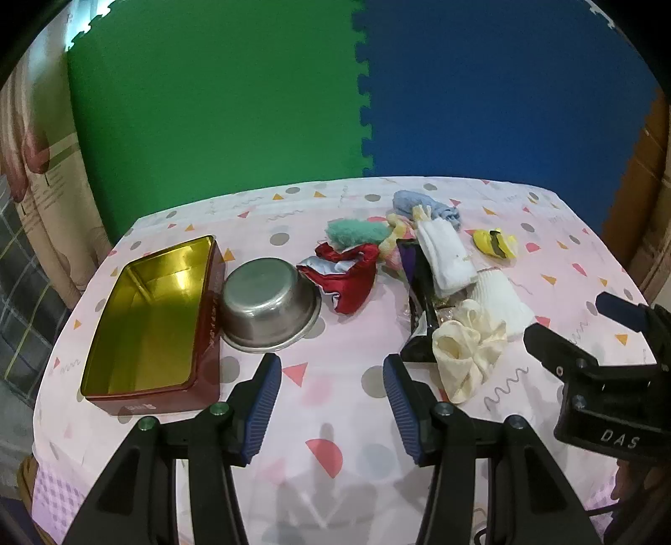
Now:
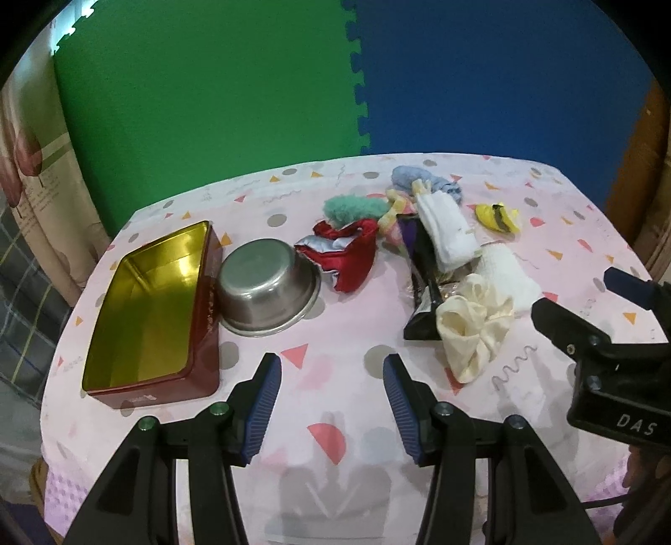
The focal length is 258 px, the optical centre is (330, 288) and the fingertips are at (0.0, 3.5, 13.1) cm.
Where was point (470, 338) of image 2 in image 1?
[463, 361]
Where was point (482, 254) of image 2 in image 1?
[478, 280]
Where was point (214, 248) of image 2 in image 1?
[217, 263]
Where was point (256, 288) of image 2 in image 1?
[259, 306]
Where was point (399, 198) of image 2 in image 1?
[400, 223]
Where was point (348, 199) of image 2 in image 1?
[351, 223]
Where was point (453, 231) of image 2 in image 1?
[451, 257]
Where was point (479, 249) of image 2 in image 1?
[475, 275]
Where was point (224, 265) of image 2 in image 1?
[228, 281]
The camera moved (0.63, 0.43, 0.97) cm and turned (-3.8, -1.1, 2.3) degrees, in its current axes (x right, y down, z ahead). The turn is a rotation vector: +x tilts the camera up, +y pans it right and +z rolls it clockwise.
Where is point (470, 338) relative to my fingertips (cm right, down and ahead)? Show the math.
Same point in image 1: (463, 361)
Lens distortion: too large to triangulate
Depth ≈ 17.0 cm
Right of the camera ≈ 10.4 cm
Down from the camera ≈ 3.7 cm
From the fingertips = (right, down, depth) - fingertips = (10.4, 3.7, 17.0) - (0.0, 3.5, 13.1) = (10.4, 0.2, 3.9) cm
If I closed now, would that point be between the fingertips? no
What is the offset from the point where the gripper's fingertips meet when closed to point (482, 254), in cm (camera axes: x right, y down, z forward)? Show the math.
Same point in image 1: (478, 280)
Lens distortion: too large to triangulate
Depth ≈ 24.2 cm
Right of the camera ≈ 16.4 cm
Down from the camera ≈ -3.7 cm
From the fingertips = (right, down, depth) - fingertips = (16.4, -3.7, 24.2) - (0.0, 3.5, 13.1) = (16.4, -7.2, 11.1) cm
If I closed now, would that point be between the fingertips? no
